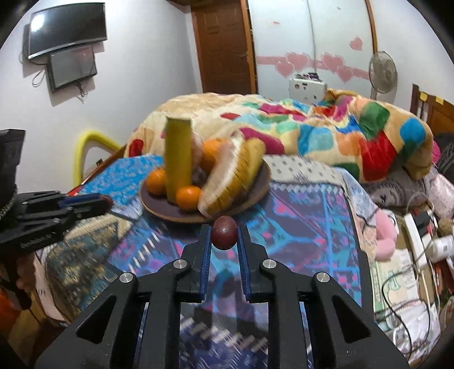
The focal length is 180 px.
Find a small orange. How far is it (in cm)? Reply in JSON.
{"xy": [186, 199], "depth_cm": 20.0}
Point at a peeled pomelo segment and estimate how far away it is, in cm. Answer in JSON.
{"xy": [226, 180], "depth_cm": 17.1}
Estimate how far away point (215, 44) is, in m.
2.010
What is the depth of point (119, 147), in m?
1.329
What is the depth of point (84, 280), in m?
0.138
